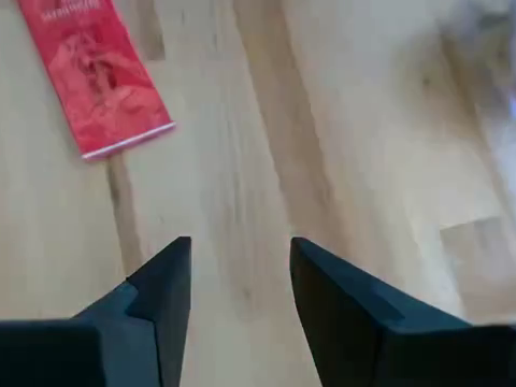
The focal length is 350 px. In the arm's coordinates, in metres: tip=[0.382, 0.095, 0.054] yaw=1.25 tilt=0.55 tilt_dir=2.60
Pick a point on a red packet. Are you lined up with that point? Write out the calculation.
Red packet: pixel (96, 70)
Going straight down, the gripper lands at: (218, 254)
Offset right in the image ≈ -0.064 m
Offset up in the image ≈ 0.092 m
Image right, in the arm's axes = (cos(yaw), sin(yaw)) = (cos(1.25), sin(1.25)) = (0.315, 0.949)
Image up, in the arm's axes = (-sin(yaw), cos(yaw)) = (-0.949, 0.315)
Move = offset right · image right + offset up · image up = -0.064 · (0.315, 0.949) + 0.092 · (-0.949, 0.315) = (-0.107, -0.032) m
Target = tip + move = (0.382, 0.095) + (-0.107, -0.032) = (0.275, 0.063) m
Distance to move = √((-0.107)² + (-0.032)²) = 0.112 m
Lined up (within 0.02 m)? 0.112 ≥ 0.02, so no
